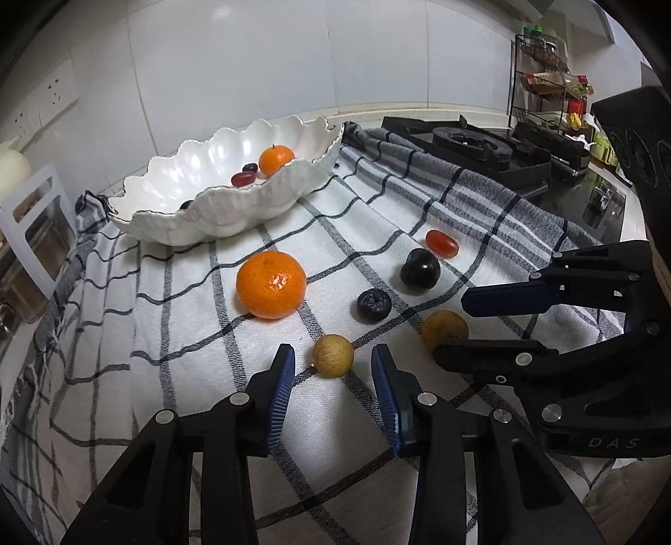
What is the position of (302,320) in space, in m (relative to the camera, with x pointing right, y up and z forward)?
(-0.019, -0.023, 0.162)

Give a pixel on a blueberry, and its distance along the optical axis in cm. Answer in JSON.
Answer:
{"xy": [374, 306], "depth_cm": 15.2}

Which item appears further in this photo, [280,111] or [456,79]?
[456,79]

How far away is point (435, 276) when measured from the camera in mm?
162

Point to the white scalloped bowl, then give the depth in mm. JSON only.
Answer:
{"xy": [218, 210], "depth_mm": 169}

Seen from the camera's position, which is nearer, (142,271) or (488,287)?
(488,287)

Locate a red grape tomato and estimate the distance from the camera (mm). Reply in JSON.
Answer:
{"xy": [441, 242], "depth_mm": 189}

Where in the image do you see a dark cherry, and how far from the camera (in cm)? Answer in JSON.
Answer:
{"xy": [420, 268], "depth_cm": 15.9}

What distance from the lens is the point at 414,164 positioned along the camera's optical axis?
25.9 centimetres

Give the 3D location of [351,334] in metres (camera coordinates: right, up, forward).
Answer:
(0.011, -0.030, 0.153)

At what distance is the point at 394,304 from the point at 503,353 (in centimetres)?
8.6

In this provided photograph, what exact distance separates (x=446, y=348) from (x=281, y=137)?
363mm

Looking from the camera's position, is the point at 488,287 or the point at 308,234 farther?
the point at 308,234

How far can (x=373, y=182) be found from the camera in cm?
27.7

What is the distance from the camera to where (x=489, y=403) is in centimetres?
11.2

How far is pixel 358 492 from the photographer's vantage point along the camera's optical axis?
91mm

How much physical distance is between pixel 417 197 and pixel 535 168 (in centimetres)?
19.2

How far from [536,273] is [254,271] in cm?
16.5

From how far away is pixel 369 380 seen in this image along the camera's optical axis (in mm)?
132

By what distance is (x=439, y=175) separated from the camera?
23.7 centimetres

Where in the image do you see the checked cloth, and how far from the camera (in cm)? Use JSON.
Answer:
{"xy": [201, 336], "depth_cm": 15.8}

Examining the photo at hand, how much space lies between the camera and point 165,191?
279 mm

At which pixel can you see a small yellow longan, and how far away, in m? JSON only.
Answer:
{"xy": [334, 355], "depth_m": 0.126}
